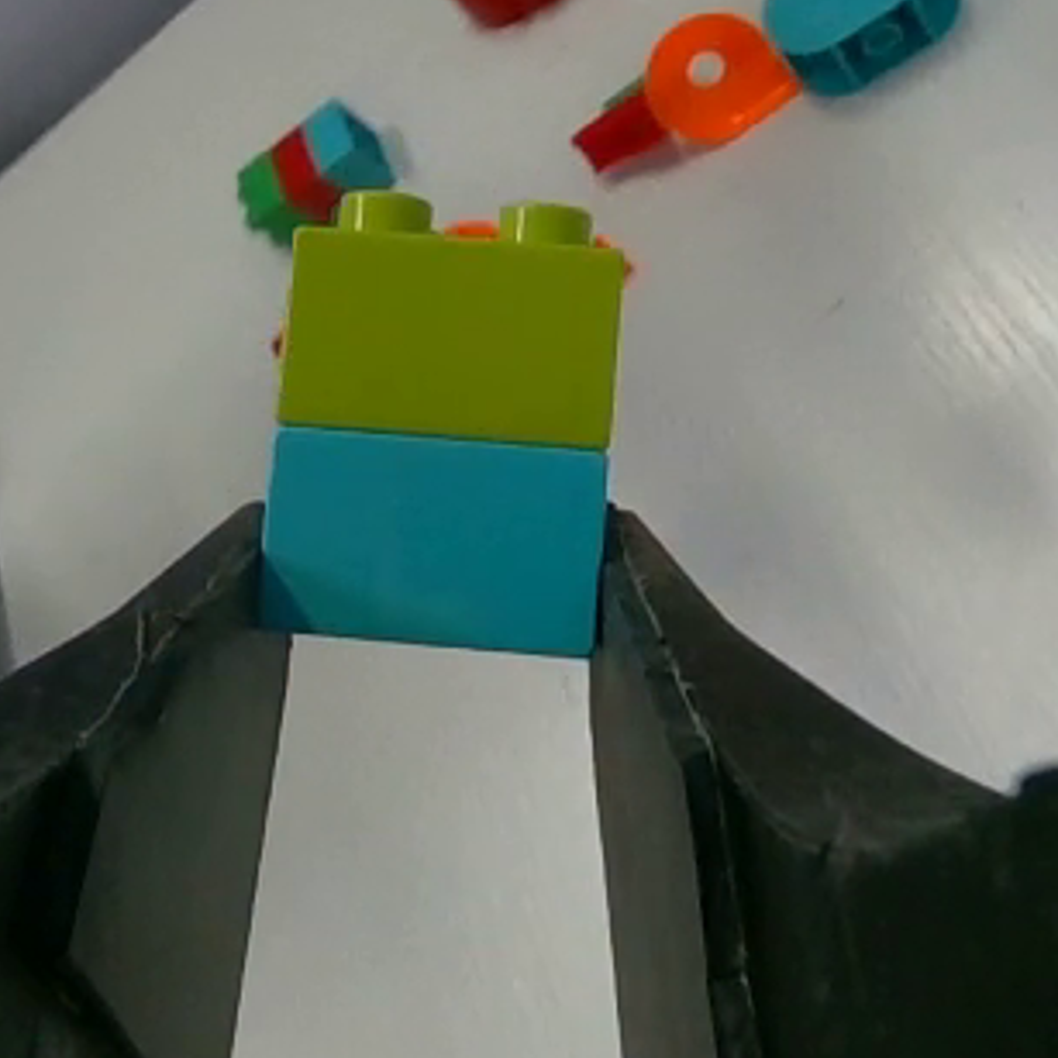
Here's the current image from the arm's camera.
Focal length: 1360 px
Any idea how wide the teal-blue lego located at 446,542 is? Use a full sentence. A grasp on the teal-blue lego located at 446,542 requires a jaw opening of about 0.019 m.
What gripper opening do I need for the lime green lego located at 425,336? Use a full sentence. The width of the lime green lego located at 425,336 is 0.019 m.
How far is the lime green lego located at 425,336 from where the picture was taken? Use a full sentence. The lime green lego located at 425,336 sits 0.126 m from the camera.
